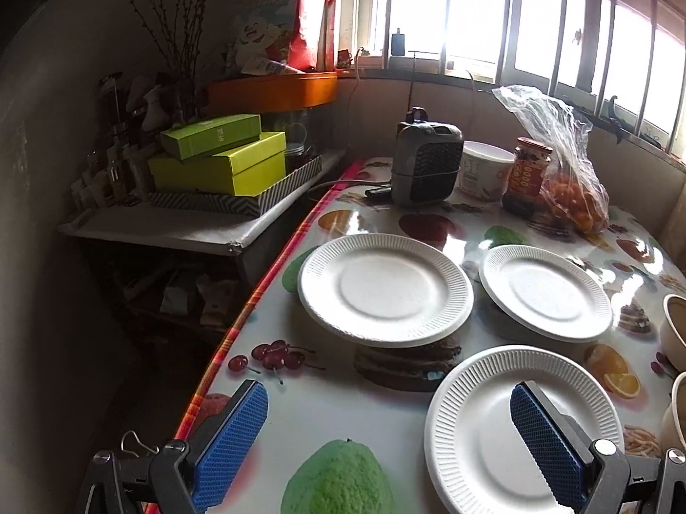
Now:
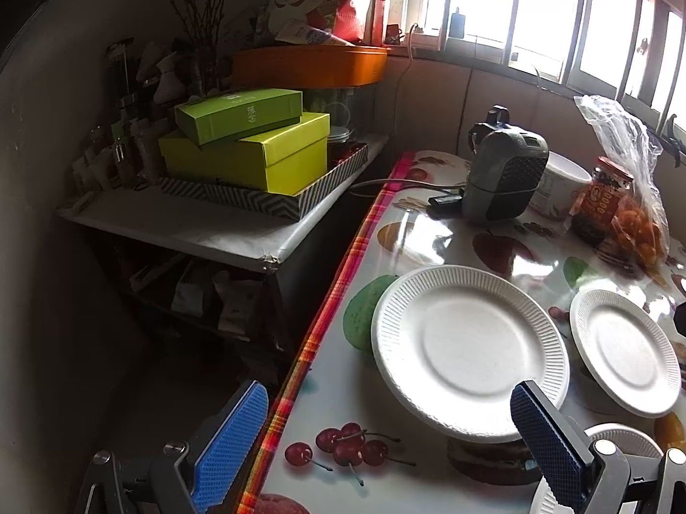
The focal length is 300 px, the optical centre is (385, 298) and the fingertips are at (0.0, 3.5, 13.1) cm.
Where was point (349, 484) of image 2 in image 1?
[272, 383]
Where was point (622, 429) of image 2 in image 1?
[535, 351]
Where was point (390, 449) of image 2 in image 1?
[306, 358]
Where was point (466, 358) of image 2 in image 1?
[376, 294]
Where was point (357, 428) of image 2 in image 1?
[283, 343]
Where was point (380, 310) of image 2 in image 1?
[305, 264]
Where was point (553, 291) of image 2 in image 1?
[474, 252]
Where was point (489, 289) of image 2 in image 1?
[401, 248]
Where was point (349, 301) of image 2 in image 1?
[289, 264]
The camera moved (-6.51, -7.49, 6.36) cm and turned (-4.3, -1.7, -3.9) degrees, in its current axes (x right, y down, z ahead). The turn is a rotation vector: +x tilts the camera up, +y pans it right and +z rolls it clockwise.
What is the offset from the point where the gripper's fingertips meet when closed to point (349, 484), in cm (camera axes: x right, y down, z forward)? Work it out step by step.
In image 1: (272, 383)
Lens distortion: too large to triangulate
Estimated depth ≈ 16.6 cm
Right of the camera ≈ -2.4 cm
Down from the camera ≈ 12.1 cm
Offset = (right, down, depth) − fingertips = (-2.4, 12.1, 16.6) − (0.0, 3.5, 13.1) = (-2.4, 8.6, 3.5) cm
Would closing now pinch that exact spot? no
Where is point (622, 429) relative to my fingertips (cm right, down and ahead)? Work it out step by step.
In image 1: (535, 351)
Lens distortion: too large to triangulate
Estimated depth ≈ 17.7 cm
Right of the camera ≈ 20.1 cm
Down from the camera ≈ 11.2 cm
Offset = (right, down, depth) − fingertips = (20.1, 11.2, 17.7) − (0.0, 3.5, 13.1) = (20.1, 7.7, 4.6) cm
Would closing now pinch that exact spot? no
